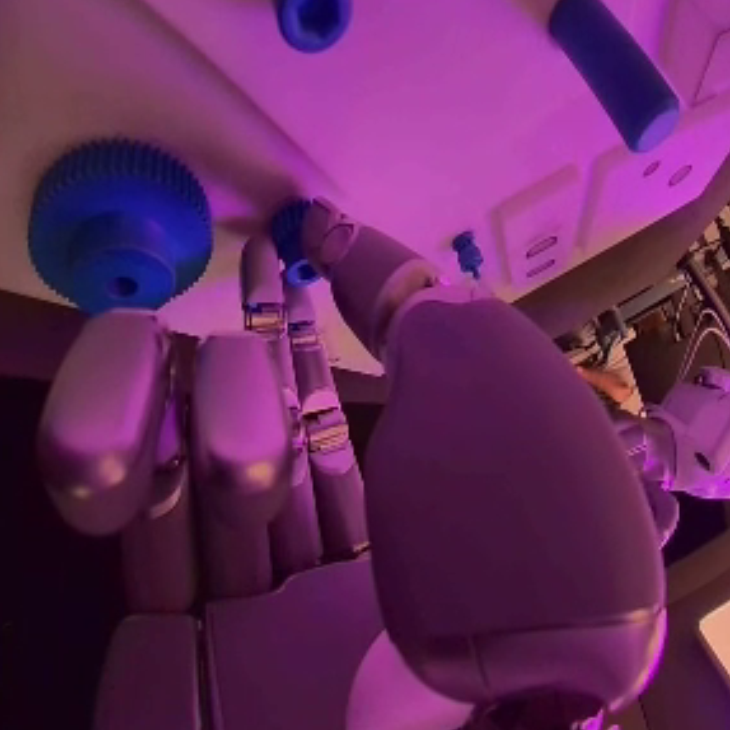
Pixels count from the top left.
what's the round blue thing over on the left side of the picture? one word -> gear
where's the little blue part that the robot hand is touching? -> it's between the robot's thumb and fingertips, over the pale surface.
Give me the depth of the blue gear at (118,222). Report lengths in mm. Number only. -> 79
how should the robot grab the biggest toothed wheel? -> grip it by its raised hub
